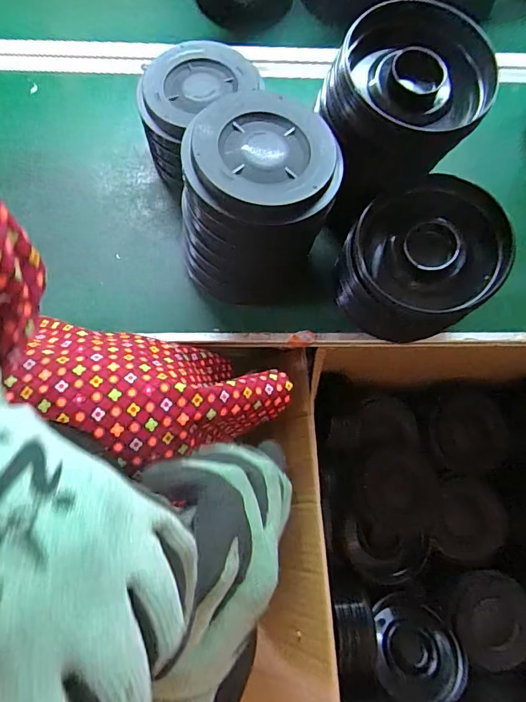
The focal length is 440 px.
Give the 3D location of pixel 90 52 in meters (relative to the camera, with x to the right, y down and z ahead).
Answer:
(-0.207, -0.358, 0.519)

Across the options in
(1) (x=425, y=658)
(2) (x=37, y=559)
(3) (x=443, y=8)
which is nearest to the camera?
(2) (x=37, y=559)

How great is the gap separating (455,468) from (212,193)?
0.57 metres

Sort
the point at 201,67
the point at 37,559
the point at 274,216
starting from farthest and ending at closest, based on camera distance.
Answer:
the point at 201,67, the point at 274,216, the point at 37,559

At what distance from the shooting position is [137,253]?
0.46 m

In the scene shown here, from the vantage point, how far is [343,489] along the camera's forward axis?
0.63 m

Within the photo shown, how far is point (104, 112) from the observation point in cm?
51.0

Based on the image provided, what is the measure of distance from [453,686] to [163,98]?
28.27 inches

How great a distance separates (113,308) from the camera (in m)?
0.44

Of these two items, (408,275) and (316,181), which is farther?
(408,275)

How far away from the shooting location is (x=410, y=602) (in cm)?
61.4

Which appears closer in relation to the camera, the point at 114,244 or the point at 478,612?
the point at 114,244

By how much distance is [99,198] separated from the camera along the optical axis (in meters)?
0.47

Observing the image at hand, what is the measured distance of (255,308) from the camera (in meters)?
0.44

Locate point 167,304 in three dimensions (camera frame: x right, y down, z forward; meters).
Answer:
(-0.097, -0.047, 0.441)

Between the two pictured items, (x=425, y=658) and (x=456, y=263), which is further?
(x=425, y=658)

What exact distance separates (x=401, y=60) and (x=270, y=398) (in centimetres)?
29.4

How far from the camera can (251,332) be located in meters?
0.43

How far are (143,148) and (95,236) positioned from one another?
0.389 ft

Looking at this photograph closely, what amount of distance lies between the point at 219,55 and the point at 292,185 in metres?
0.21

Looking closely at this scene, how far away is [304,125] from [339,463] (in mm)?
455

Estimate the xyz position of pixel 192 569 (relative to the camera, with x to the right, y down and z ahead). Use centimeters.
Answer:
(-2.4, 7.6, 15.3)

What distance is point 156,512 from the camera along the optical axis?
145mm
